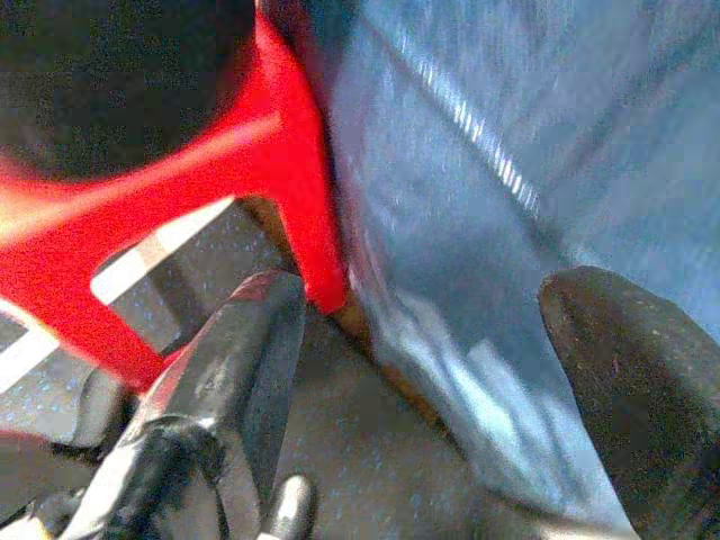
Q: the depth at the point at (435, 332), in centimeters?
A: 36.8cm
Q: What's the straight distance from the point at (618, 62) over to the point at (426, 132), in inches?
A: 3.9in
